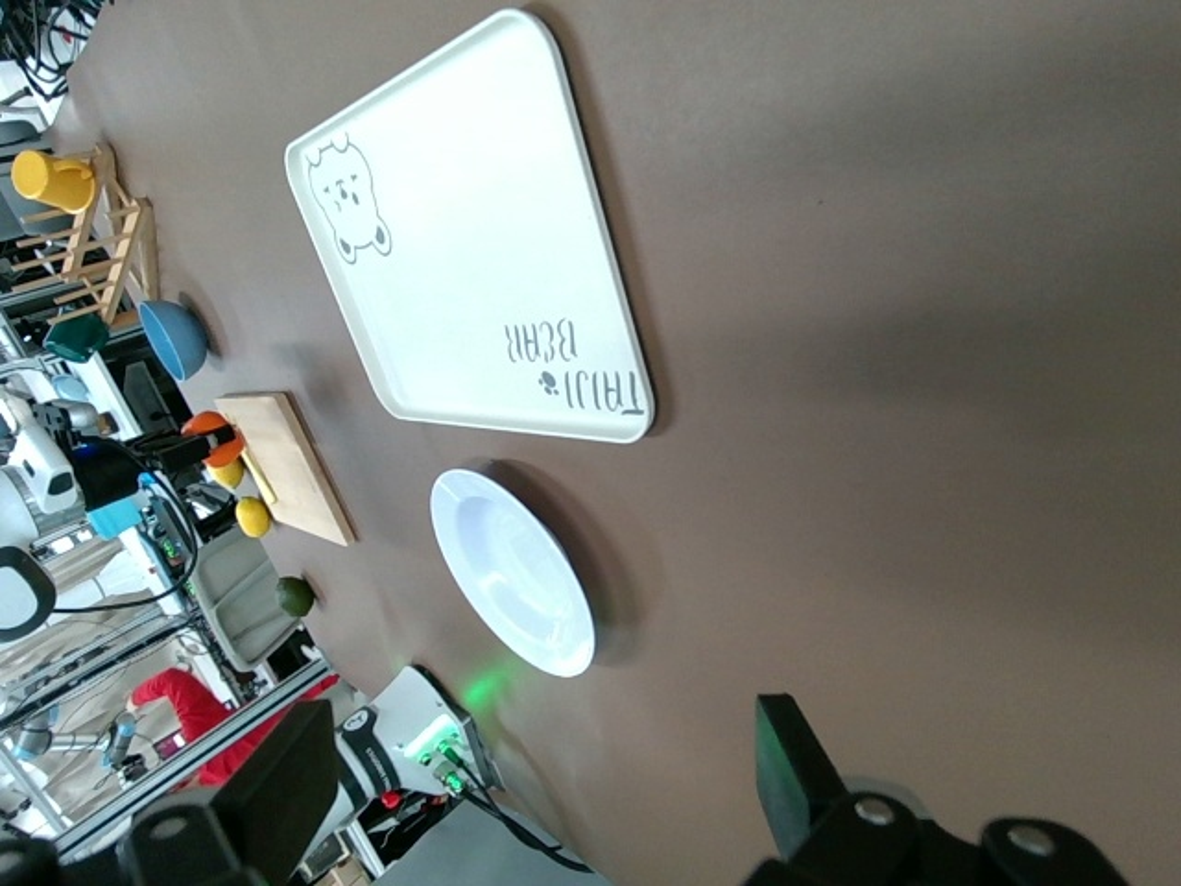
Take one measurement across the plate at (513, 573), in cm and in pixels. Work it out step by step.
Actual size ~ 21.6 cm
Opposite edges: (441, 477), (585, 669)
Size in the image = sqrt((585 - 441)**2 + (669 - 477)**2) = 240 px
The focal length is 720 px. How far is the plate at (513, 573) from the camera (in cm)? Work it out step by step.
Depth = focal length * actual size / size in the image = 720 * 21.6 / 240 = 64.8 cm
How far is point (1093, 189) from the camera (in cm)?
25.1
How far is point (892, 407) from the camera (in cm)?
34.5
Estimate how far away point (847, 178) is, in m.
0.31
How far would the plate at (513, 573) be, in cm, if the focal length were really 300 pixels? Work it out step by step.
Depth = focal length * actual size / size in the image = 300 * 21.6 / 240 = 27.0 cm
